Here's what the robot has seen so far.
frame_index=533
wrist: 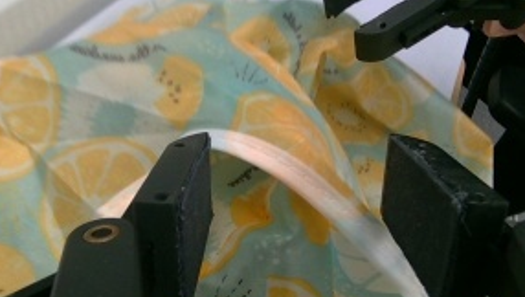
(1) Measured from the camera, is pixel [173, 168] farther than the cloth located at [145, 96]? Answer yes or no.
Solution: No.
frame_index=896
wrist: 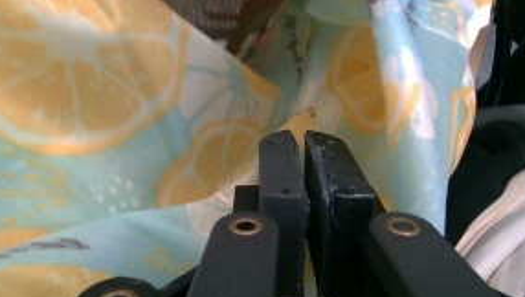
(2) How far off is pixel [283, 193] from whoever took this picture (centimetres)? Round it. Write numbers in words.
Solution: Eight centimetres.
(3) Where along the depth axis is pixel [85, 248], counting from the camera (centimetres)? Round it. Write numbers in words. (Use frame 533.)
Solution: Seven centimetres.
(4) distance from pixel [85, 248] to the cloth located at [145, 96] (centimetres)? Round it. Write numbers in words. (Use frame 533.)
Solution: Thirteen centimetres.
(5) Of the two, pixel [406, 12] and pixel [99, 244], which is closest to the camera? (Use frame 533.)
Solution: Pixel [99, 244].
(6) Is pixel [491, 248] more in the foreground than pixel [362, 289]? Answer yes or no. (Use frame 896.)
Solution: No.
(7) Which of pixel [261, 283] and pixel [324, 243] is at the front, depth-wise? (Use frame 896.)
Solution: Pixel [261, 283].
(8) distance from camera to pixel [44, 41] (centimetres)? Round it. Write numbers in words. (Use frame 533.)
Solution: Twenty-four centimetres.
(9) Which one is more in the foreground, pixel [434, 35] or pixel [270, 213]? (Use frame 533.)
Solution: Pixel [270, 213].
